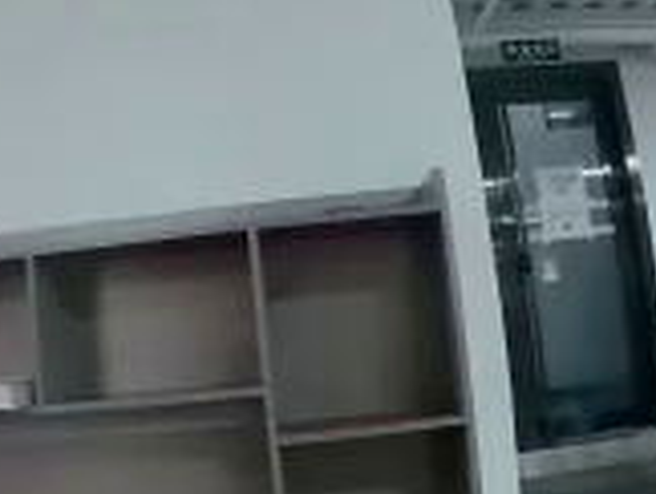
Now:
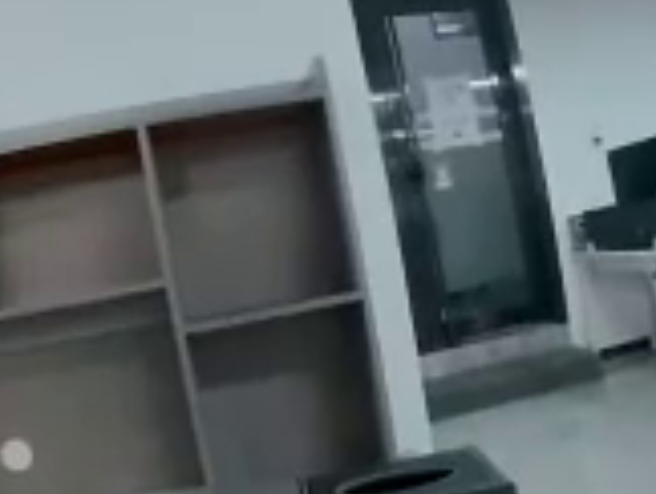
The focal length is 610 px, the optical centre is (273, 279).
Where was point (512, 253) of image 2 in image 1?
[618, 352]
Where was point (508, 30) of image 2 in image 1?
[623, 120]
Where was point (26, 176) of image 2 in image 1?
[133, 264]
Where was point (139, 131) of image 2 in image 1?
[249, 233]
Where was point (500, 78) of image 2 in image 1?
[613, 168]
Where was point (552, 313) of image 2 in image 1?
out of view
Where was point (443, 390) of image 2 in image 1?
[539, 493]
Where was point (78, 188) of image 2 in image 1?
[184, 281]
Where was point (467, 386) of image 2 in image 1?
[564, 490]
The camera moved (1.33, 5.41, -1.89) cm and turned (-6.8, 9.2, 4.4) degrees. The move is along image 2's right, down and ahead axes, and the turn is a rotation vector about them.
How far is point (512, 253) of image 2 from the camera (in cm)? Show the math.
Match in image 1: (618, 352)
Lens distortion: too large to triangulate
Estimated depth ≈ 388.9 cm
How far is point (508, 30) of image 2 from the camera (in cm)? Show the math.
Match in image 1: (623, 120)
Lens distortion: too large to triangulate
Estimated depth ≈ 381.2 cm
